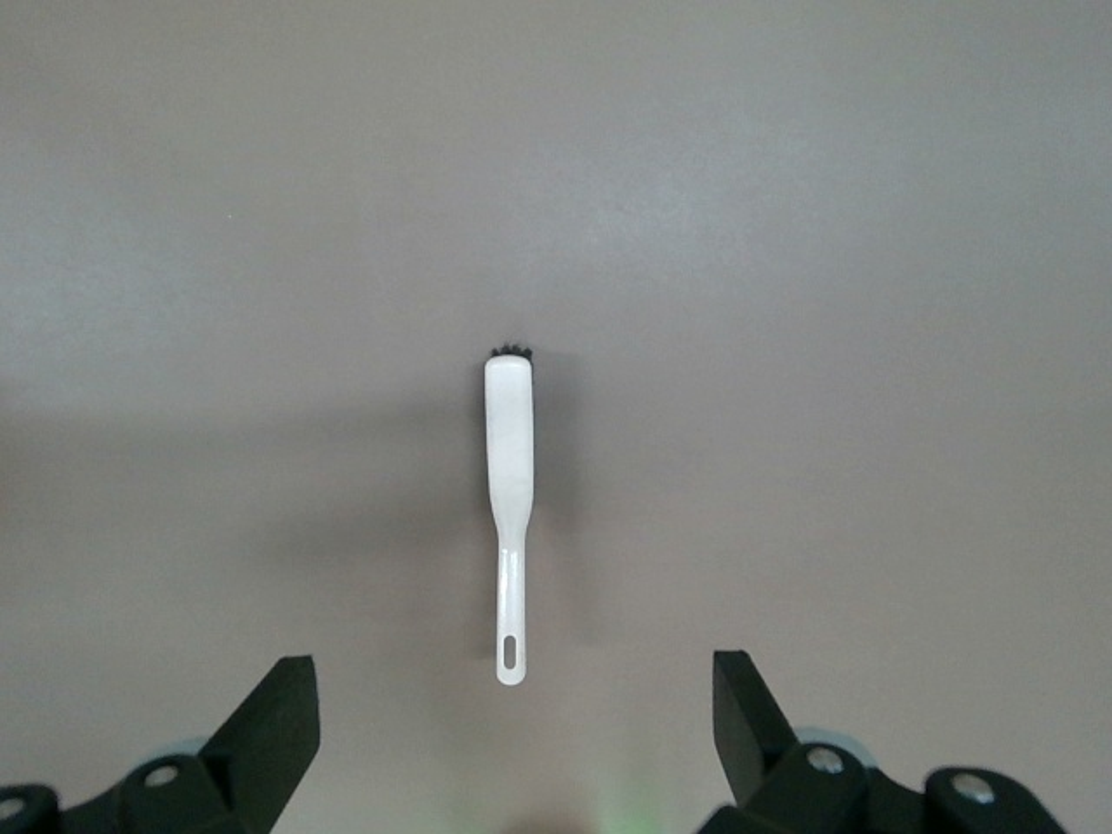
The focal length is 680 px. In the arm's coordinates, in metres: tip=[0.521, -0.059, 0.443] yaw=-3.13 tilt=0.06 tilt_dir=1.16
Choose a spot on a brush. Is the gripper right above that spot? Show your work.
Brush: pixel (508, 468)
Spot straight below the gripper: (555, 401)
Gap right in the picture ≈ -0.039 m
Gap up in the picture ≈ -0.047 m
Picture right, in the arm's axes = (cos(yaw), sin(yaw)) = (cos(-3.13), sin(-3.13)) = (-1.000, -0.012)
Picture up, in the arm's axes = (-sin(yaw), cos(yaw)) = (0.012, -1.000)
Move = gap right × picture right + gap up × picture up = -0.039 × (-1.000, -0.012) + (-0.047) × (0.012, -1.000) = (0.038, 0.047) m
New position = tip + move = (0.521, -0.059) + (0.038, 0.047) = (0.559, -0.012) m
Distance to move = √(0.038² + 0.047²) = 0.060 m
Lined up (within 0.02 m)? 0.060 ≥ 0.02, so no
